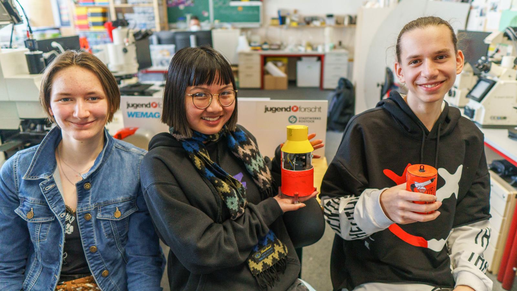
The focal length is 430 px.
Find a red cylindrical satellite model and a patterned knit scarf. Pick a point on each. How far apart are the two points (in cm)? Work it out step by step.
Red cylindrical satellite model: at (297, 163), depth ≈ 127.2 cm
Patterned knit scarf: at (236, 193), depth ≈ 124.4 cm
Difference across the image ≈ 19.9 cm
Depth difference = 127.2 - 124.4 = 2.8 cm
Distance = √(difference across the image² + depth difference²) = √(19.9² + 2.8²) = 20.1 cm
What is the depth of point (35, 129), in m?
1.88
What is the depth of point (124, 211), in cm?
134.1
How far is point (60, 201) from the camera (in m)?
1.29
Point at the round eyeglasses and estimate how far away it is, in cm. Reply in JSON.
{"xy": [208, 97], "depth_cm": 123.9}
